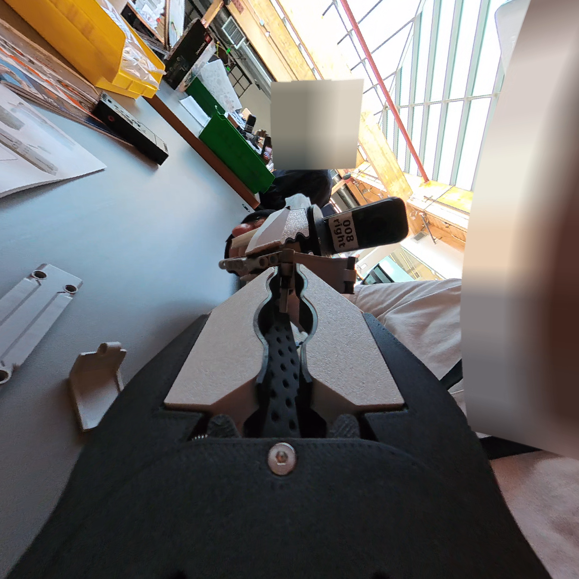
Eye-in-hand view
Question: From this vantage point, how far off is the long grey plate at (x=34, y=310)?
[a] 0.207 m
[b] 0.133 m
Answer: [b] 0.133 m

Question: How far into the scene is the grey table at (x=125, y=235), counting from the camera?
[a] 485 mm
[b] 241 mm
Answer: [b] 241 mm

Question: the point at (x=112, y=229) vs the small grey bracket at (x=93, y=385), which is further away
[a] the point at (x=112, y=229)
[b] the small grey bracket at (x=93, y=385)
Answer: [a] the point at (x=112, y=229)

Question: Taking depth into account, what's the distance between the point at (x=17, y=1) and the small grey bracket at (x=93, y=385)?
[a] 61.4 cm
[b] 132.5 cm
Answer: [a] 61.4 cm

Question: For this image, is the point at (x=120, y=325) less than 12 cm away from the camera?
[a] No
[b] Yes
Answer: [a] No

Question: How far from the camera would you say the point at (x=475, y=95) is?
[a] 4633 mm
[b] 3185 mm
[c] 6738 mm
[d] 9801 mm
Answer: [a] 4633 mm

